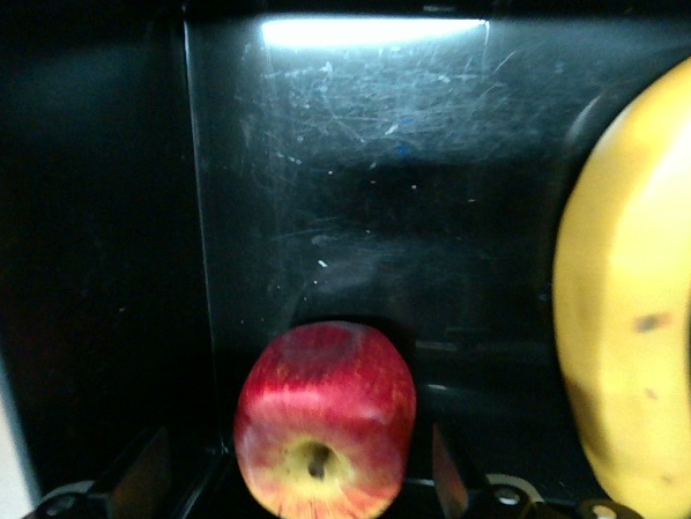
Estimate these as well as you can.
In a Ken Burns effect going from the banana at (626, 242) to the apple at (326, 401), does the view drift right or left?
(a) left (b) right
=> a
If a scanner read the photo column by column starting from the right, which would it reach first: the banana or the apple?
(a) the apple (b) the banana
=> b
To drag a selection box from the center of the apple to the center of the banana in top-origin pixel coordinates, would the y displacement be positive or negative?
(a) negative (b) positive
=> a
